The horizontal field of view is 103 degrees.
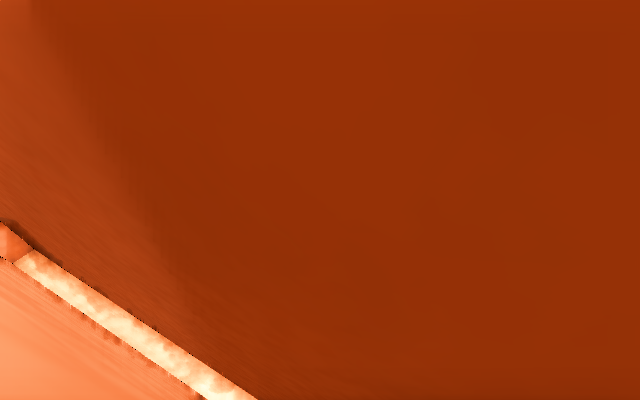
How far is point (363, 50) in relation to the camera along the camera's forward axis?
81 millimetres

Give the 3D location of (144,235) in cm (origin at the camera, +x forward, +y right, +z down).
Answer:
(31.6, -21.7, 4.4)

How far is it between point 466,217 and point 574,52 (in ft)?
0.20

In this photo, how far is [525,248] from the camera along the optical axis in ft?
0.33

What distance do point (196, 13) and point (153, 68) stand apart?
46 mm

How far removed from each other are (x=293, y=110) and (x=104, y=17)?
10.3cm

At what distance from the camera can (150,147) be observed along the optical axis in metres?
0.18

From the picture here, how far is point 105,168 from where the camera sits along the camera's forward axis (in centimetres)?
23.5

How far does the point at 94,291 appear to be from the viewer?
1306 mm

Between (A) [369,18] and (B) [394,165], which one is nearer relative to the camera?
(A) [369,18]

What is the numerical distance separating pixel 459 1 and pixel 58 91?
254mm

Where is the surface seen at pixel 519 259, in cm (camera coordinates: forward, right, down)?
(10.5, 8.2, 2.4)

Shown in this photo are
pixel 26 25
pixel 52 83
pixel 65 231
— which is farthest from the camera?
pixel 65 231

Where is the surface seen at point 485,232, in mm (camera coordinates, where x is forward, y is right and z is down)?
(104, 67, 13)

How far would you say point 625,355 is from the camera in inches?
4.41

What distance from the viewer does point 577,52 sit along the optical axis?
62 mm

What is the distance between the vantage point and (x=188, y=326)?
65.7cm

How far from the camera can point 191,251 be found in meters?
0.28

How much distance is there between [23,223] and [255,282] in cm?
105.3

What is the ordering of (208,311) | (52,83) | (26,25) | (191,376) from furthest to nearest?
(191,376) → (208,311) → (52,83) → (26,25)

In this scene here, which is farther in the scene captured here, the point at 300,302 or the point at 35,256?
the point at 35,256

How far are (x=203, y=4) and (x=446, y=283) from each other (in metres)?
0.16

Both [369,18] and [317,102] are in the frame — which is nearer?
[369,18]
